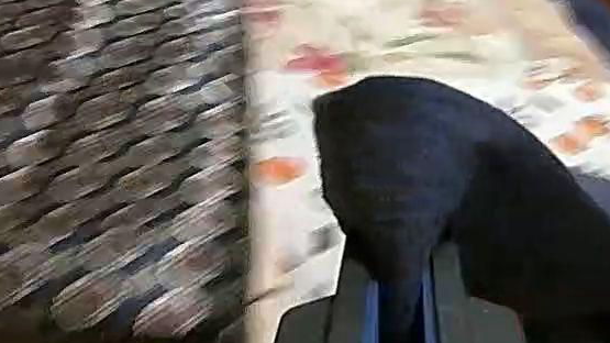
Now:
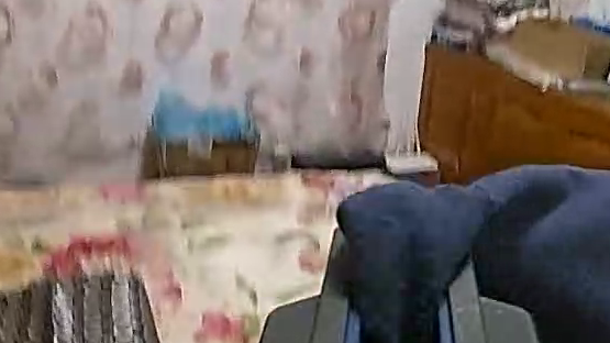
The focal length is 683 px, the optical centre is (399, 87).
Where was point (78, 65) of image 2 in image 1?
out of view
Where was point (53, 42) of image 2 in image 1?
out of view
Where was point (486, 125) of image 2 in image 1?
out of view
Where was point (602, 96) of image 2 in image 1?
out of view
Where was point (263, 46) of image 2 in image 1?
out of view
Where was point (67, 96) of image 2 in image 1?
out of view
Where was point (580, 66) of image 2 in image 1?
out of view
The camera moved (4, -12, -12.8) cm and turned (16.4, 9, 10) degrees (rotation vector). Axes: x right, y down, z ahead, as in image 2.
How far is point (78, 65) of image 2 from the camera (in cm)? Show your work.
Same point in image 1: out of view, so can't triangulate
Estimated depth ≈ 193.4 cm
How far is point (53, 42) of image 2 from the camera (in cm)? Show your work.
Same point in image 1: out of view, so can't triangulate
Estimated depth ≈ 188.0 cm
